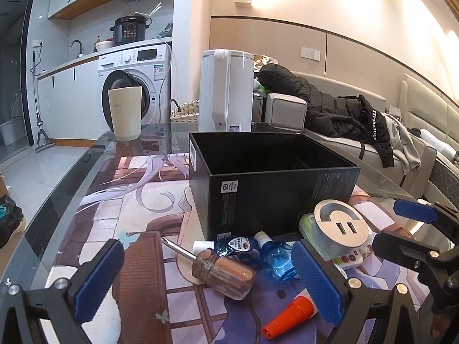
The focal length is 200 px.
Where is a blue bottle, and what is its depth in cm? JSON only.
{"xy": [275, 254], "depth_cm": 14.7}
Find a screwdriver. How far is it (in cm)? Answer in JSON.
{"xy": [228, 276], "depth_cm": 12.3}
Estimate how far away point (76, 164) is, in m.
0.331
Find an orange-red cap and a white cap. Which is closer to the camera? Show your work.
Orange-red cap: pixel (300, 310), depth ~ 10.0 cm
White cap: pixel (199, 245), depth ~ 16.0 cm
Compare the depths: 10.0 < 16.0
Closer to the camera: orange-red cap
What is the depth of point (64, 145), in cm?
174.4
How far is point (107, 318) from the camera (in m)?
0.104
